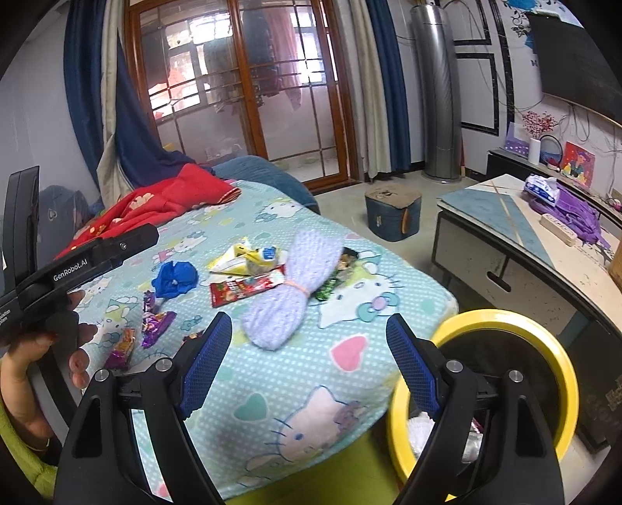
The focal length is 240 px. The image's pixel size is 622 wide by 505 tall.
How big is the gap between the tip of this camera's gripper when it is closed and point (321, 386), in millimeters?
90

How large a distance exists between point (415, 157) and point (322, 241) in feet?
7.71

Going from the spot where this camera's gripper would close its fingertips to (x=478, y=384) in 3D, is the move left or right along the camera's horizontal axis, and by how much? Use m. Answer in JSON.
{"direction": "right", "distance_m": 0.063}

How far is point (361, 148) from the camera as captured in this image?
194.9cm

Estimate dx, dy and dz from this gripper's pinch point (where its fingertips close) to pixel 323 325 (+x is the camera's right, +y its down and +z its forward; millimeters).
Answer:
(13, 32, 98)

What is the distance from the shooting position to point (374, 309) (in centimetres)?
23.1

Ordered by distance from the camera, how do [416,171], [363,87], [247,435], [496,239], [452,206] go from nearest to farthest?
1. [247,435]
2. [496,239]
3. [452,206]
4. [363,87]
5. [416,171]

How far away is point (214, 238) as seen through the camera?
42.9 cm

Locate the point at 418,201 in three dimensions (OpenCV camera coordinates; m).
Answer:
(0.615, -0.302, 1.216)

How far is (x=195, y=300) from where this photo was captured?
0.956ft

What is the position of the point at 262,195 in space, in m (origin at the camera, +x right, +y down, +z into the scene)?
(-0.116, -0.147, 0.573)

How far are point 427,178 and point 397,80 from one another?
986mm

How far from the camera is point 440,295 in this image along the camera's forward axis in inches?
9.79

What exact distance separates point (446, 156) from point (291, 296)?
7.478ft

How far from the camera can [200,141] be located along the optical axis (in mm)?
1563

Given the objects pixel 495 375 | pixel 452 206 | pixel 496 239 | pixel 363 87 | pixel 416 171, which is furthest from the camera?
pixel 416 171

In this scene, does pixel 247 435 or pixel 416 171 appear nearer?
pixel 247 435

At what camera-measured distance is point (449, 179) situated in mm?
1937

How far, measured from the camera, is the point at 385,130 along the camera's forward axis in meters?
1.75

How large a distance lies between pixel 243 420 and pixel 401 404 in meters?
0.15

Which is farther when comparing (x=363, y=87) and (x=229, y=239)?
(x=363, y=87)

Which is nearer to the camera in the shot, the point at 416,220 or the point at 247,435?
the point at 247,435

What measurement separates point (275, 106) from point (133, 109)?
1120 millimetres

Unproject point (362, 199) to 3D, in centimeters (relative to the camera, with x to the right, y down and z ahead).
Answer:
(42.4, -44.4, 183.4)

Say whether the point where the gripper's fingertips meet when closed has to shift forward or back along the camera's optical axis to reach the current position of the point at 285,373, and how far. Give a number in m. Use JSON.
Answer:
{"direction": "forward", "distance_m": 0.060}

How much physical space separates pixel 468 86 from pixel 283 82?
1.70 m

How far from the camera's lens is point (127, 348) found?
0.712ft
